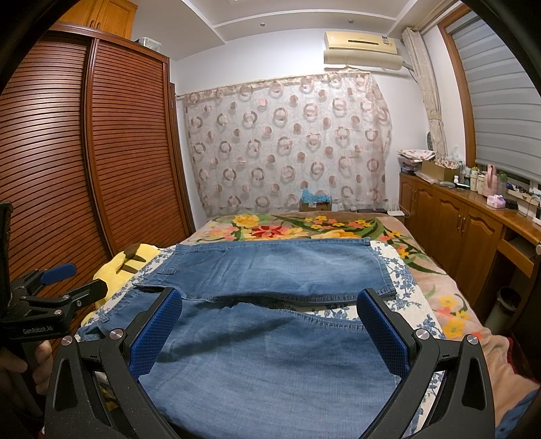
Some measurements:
how far away is pixel (413, 218) from the camera in this shot
Measure in meters. -> roughly 1.71 m
What depth does the camera see pixel (423, 123) at? Measure in meters. -> roughly 1.61 m
Which of these two is further from the camera: pixel (314, 235), pixel (236, 211)? -> pixel (236, 211)
Depth check: which is nearer the camera, pixel (299, 169) or pixel (311, 214)? -> pixel (311, 214)
From where this photo was taken, how far away is pixel (91, 276)? Measure in meters. -> roughly 0.71 m
Estimate, in the real 3D scene, the distance from pixel (311, 214) to pixel (91, 276). Measure in meters. -> roughly 1.44 m
